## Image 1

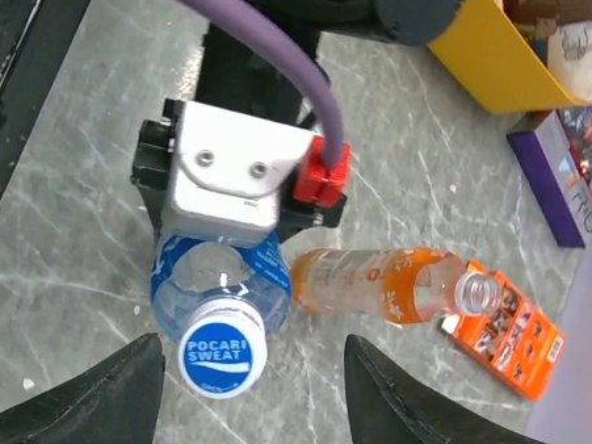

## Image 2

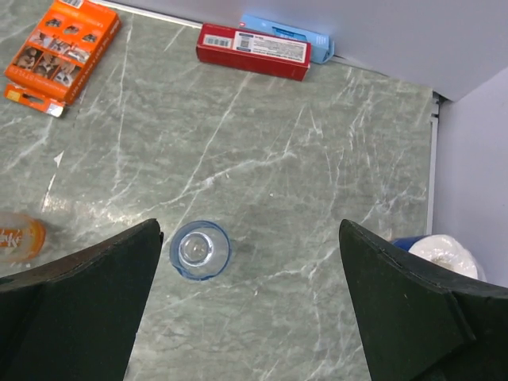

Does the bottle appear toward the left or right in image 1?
right
